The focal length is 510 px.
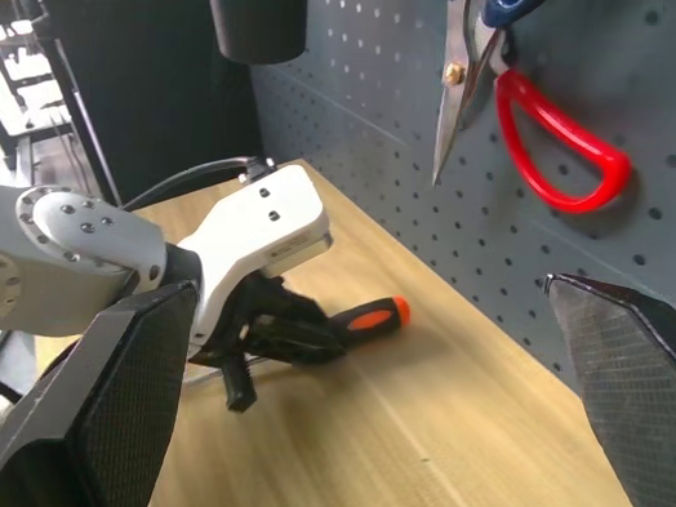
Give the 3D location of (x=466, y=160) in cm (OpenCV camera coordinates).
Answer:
(8.6, -6.2, 34.4)

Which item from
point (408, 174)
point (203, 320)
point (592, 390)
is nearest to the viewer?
point (592, 390)

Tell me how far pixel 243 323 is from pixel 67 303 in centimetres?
9.9

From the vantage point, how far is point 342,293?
17.42 inches

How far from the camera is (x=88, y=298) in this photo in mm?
252

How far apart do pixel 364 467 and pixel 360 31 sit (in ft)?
1.07

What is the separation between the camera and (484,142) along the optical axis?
12.55 inches

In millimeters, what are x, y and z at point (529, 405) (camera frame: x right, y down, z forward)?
(124, 99, 333)

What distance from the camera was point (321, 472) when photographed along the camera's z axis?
0.32 m

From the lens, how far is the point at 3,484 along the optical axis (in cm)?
5.5

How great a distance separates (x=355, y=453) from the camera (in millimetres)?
325

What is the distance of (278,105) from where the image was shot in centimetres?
68.1

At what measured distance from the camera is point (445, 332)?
392mm

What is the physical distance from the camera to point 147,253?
0.885 ft

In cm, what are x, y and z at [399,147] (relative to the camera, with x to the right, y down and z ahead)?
(5.1, -8.7, 42.3)

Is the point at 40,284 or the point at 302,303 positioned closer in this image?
the point at 40,284

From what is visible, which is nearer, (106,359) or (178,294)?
(106,359)

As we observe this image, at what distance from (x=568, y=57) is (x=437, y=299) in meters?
0.22

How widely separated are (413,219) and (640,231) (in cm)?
22.0

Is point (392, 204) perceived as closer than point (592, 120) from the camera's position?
No

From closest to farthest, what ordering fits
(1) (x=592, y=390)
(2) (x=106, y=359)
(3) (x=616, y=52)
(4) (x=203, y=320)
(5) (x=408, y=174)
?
(2) (x=106, y=359), (1) (x=592, y=390), (3) (x=616, y=52), (4) (x=203, y=320), (5) (x=408, y=174)

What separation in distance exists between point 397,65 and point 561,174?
0.535 feet
